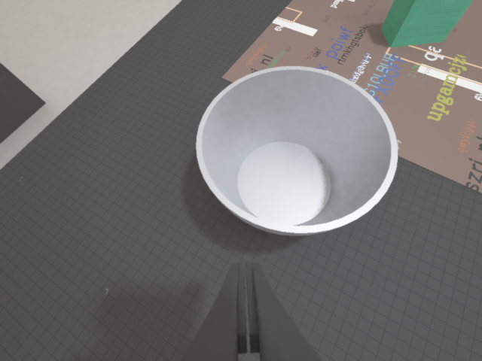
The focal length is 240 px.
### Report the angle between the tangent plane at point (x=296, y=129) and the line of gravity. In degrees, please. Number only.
19

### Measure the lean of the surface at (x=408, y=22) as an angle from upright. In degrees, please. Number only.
0

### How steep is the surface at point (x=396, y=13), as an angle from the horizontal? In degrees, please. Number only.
90

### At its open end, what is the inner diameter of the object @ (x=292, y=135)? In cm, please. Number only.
13.3

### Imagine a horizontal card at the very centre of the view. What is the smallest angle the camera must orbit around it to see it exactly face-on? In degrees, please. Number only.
25

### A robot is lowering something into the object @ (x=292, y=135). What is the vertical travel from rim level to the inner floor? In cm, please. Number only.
7.7

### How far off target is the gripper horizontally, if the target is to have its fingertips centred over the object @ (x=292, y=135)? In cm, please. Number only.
9.9

